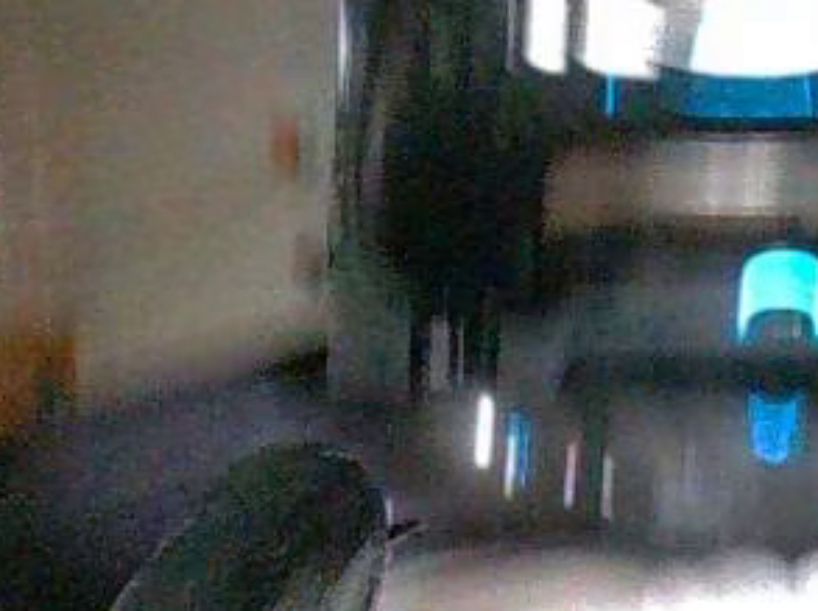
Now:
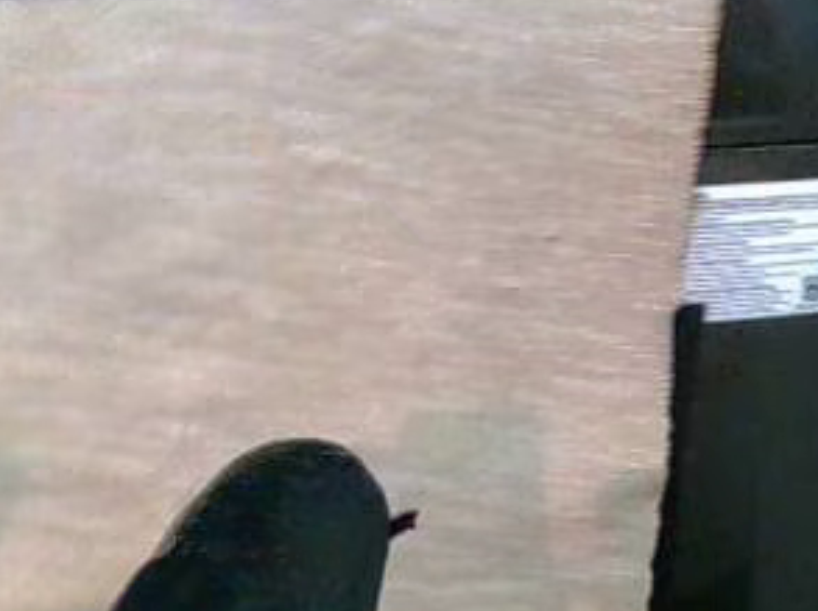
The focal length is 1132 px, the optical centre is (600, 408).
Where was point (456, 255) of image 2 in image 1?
out of view
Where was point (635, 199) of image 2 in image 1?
out of view
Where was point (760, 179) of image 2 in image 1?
out of view
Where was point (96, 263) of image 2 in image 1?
out of view
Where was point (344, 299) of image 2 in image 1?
out of view
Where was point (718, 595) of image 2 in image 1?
out of view
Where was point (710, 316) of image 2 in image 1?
out of view
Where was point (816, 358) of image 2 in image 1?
out of view
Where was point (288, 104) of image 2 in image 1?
out of view
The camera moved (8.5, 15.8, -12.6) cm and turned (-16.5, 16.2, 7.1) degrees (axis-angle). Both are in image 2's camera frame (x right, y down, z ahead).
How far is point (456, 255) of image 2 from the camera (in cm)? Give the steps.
Match in image 1: out of view, so can't triangulate
Depth ≈ 32.0 cm
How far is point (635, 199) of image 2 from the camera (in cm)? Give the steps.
Match in image 1: out of view, so can't triangulate
Depth ≈ 32.1 cm
